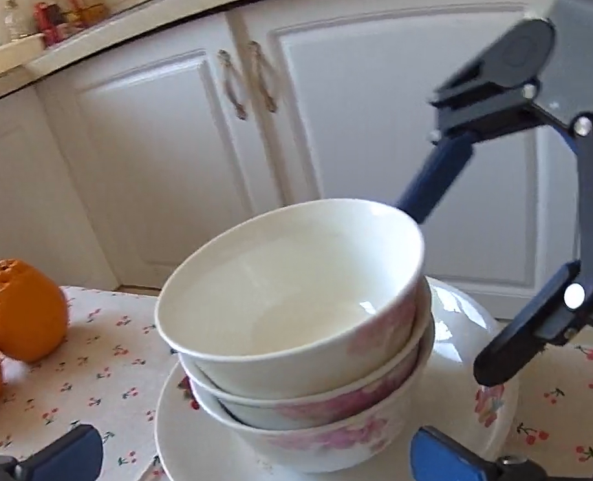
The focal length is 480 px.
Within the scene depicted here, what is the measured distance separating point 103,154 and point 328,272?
42.65 inches

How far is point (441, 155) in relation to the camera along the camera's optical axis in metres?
0.221

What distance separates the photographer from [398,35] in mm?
729

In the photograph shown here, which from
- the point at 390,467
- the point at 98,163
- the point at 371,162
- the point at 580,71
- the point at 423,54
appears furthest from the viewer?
the point at 98,163

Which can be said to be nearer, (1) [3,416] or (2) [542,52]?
(2) [542,52]

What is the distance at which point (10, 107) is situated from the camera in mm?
1042

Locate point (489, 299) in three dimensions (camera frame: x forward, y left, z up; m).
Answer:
(0.917, -0.392, -0.109)

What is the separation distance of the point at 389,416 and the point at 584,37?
16.9 centimetres

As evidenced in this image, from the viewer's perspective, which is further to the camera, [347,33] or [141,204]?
[141,204]

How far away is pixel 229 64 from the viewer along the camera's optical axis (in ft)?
2.845

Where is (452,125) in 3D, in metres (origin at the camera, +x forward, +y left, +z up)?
(0.214, -0.073, 0.055)

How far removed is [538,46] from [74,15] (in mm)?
1595

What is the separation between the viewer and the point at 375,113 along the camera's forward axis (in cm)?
82.3

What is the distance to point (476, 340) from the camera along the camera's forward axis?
0.768 feet

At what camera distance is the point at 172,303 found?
0.194m

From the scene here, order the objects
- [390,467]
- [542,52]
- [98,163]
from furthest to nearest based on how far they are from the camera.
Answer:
[98,163], [390,467], [542,52]

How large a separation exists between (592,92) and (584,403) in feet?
0.558

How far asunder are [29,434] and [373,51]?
73.3 cm

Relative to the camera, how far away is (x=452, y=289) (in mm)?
259

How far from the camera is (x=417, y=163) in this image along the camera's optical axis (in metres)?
0.839

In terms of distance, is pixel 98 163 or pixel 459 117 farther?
pixel 98 163

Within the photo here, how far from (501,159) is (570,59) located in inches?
25.93

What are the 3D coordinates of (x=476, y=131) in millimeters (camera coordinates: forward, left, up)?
(210, -84, 53)
